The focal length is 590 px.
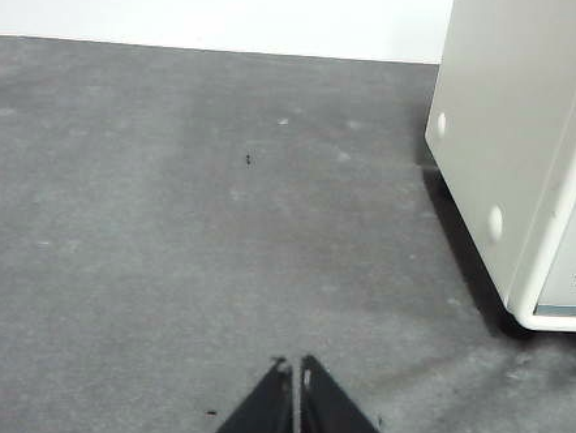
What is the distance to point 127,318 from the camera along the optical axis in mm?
299

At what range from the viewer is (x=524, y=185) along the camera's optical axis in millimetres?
266

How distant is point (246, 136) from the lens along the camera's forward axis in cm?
49.5

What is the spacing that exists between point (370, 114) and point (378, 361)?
0.320m

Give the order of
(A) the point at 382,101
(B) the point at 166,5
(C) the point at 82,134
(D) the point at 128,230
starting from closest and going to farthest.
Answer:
(D) the point at 128,230 < (C) the point at 82,134 < (A) the point at 382,101 < (B) the point at 166,5

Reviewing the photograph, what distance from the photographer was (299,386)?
103mm

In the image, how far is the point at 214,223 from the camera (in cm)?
37.9

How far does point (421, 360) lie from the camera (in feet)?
0.933

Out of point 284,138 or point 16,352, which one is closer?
point 16,352

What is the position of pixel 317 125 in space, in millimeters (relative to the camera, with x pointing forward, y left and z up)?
(522, -26, 80)

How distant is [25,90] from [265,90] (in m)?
0.220

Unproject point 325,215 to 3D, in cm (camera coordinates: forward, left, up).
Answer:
(39.5, -2.5, 0.0)

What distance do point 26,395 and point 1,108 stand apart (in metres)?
0.331

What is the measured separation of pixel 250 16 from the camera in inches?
26.32

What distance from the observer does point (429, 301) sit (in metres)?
0.323

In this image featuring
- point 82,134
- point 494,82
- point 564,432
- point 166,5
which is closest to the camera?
point 564,432

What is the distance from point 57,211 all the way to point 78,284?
7.9 cm

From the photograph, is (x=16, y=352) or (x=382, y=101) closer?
(x=16, y=352)

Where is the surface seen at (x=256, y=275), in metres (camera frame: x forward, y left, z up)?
(0.335, 0.018, -0.034)

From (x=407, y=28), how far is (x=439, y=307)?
0.446 m

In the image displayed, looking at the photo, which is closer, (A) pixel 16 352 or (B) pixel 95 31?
(A) pixel 16 352

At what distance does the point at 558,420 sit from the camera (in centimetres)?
25.8

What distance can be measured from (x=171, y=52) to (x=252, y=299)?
1.418 ft
